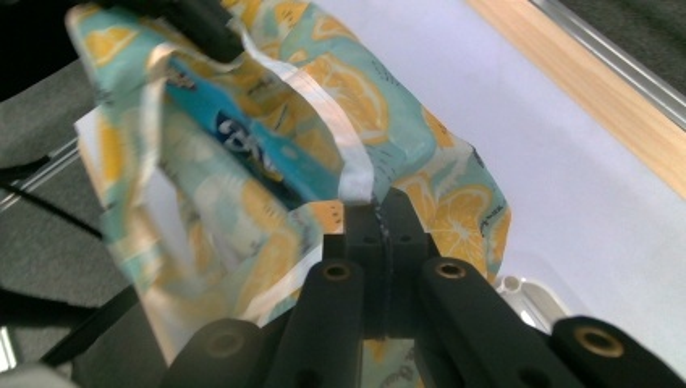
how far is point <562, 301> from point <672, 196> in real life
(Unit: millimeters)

150 mm.

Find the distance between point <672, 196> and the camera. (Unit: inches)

13.2 in.

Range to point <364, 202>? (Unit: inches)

4.1 in.

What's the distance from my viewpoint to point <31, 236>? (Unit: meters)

1.191 m.

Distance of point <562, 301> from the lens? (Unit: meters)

0.325 m.

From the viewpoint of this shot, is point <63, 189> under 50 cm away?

No.

